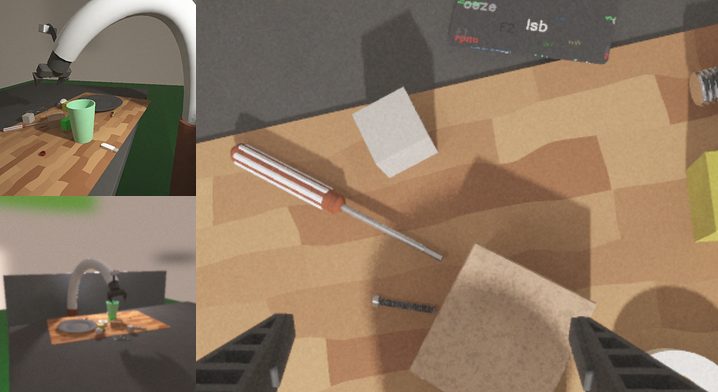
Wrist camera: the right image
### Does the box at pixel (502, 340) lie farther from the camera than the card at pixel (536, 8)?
No.

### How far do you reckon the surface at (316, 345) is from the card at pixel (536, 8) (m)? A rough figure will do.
Roughly 0.21 meters.

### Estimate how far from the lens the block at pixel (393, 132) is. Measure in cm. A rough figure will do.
29 centimeters or so.

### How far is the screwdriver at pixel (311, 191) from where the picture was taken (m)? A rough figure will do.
Roughly 0.31 meters.

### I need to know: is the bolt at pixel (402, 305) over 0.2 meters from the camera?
Yes.

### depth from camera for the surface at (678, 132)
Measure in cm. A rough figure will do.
It's roughly 30 centimeters from the lens.

